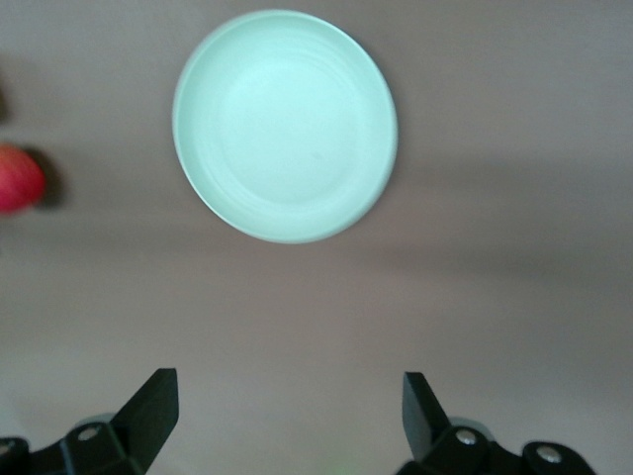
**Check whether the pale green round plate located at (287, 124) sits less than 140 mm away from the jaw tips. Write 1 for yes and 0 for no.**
0

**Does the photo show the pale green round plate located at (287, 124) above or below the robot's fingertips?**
above

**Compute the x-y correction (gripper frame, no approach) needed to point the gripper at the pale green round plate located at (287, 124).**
20 mm left, 152 mm up

